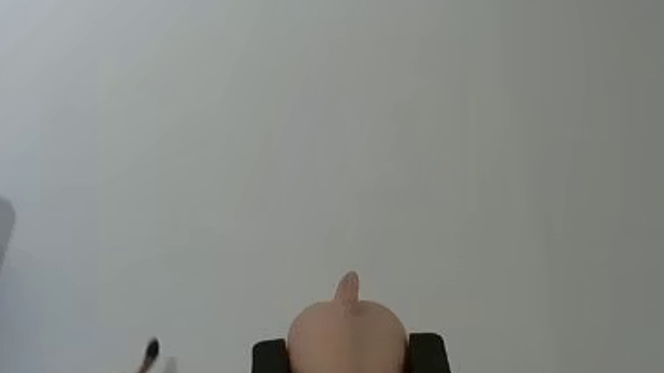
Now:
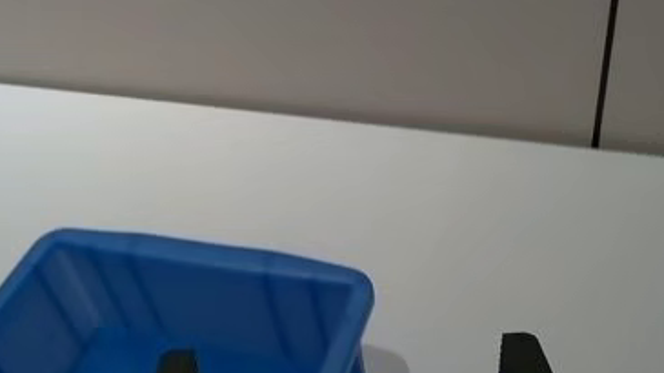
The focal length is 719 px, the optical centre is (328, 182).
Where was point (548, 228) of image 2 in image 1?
[194, 32]
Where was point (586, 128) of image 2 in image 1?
out of view
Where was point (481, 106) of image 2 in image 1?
out of view
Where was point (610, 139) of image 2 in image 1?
out of view
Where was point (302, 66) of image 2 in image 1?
out of view
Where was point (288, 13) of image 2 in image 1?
out of view
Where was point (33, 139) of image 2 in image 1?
out of view
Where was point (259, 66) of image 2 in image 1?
out of view
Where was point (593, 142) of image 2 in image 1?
out of view
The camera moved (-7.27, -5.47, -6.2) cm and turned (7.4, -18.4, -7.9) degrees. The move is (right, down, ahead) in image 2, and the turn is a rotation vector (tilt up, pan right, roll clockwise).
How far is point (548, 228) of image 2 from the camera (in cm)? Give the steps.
Match in image 1: (194, 32)
Lens distortion: small
Corrected for the turn = (194, 32) rotated by (-7.4, 18.4, 7.9) degrees = (442, 127)
Disparity in x = 442 - 548 = -106 px
Pixels from centre = 442 - 328 = 114 px
Depth = (focal length * move right - pixels from centre * move ahead) / disparity = (719 * (-7.27) - 114 * (-6.2)) / (-106) = (-5227.13 - (-706.8)) / (-106) = -4520.33 / (-106) = 42.6 cm
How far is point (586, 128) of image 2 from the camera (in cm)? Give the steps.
Match in image 1: out of view, so can't triangulate
Depth by eye ~ 47.0 cm
